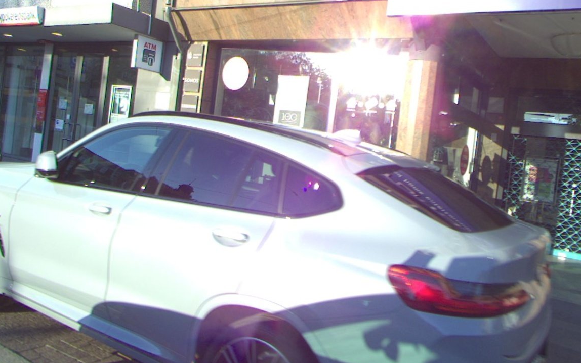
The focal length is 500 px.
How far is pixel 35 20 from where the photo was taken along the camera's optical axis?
9871 millimetres

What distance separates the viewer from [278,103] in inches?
379

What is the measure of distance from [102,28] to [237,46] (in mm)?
2501

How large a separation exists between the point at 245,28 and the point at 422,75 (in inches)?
128

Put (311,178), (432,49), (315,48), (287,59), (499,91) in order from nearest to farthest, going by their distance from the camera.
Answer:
(311,178) → (432,49) → (315,48) → (499,91) → (287,59)

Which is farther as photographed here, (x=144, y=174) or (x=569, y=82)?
(x=569, y=82)

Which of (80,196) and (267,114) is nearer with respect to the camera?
(80,196)

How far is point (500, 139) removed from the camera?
993 cm

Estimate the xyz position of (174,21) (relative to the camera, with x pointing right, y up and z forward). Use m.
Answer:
(-2.14, 2.86, 9.30)

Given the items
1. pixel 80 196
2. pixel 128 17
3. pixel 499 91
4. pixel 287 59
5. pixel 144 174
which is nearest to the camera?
pixel 80 196

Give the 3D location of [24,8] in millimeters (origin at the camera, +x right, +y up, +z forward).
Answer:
(-5203, 3268, 10024)

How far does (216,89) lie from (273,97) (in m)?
1.19

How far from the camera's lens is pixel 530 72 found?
9.64 m

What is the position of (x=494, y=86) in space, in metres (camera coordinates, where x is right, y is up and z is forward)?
(4.21, 1.89, 10.00)

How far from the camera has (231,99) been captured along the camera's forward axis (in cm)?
1023

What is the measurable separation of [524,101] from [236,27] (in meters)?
7.58

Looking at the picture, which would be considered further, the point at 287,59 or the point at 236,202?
the point at 287,59

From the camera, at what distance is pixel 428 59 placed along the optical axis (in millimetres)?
6946

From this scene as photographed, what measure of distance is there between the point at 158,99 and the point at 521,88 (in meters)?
7.27

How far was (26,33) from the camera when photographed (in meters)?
11.2

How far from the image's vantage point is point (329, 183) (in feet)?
7.75

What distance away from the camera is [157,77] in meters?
10.0

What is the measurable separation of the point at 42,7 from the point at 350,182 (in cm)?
1158
